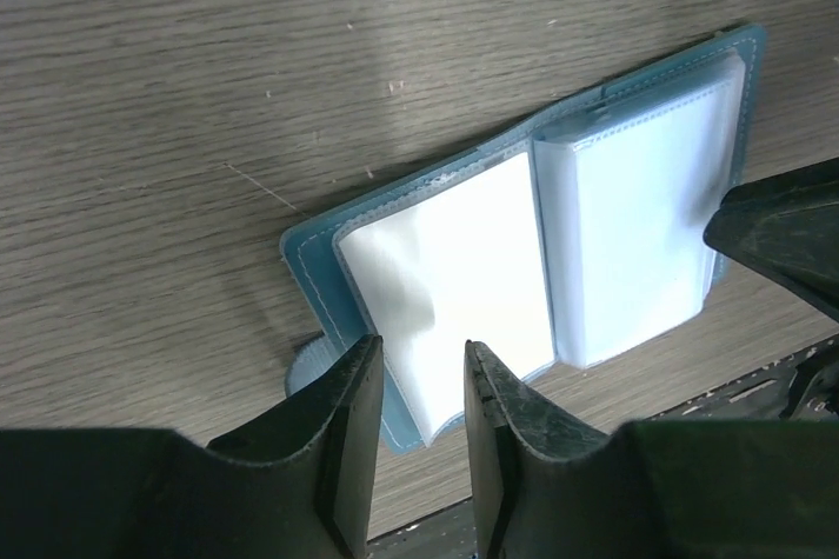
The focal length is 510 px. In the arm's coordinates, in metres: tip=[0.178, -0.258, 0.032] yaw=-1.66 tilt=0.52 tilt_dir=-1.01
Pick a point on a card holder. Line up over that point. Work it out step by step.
Card holder: pixel (399, 275)
Going straight down, the gripper lands at: (408, 329)
Offset right in the image: about -0.003 m
Offset up in the image: about 0.020 m
Image right, in the arm's axes = (cos(yaw), sin(yaw)) = (cos(-1.66), sin(-1.66)) = (-0.089, -0.996)
Image up, in the arm's axes = (-sin(yaw), cos(yaw)) = (0.996, -0.089)
Move = offset right * image right + offset up * image up = -0.003 * (-0.089, -0.996) + 0.020 * (0.996, -0.089) = (0.020, 0.001) m
New position = tip + move = (0.178, -0.258) + (0.020, 0.001) = (0.198, -0.257) m
Distance to move = sqrt(0.020^2 + 0.001^2) = 0.02002 m
Lined up to begin with (within 0.02 m)? 0.02002 >= 0.02, so no
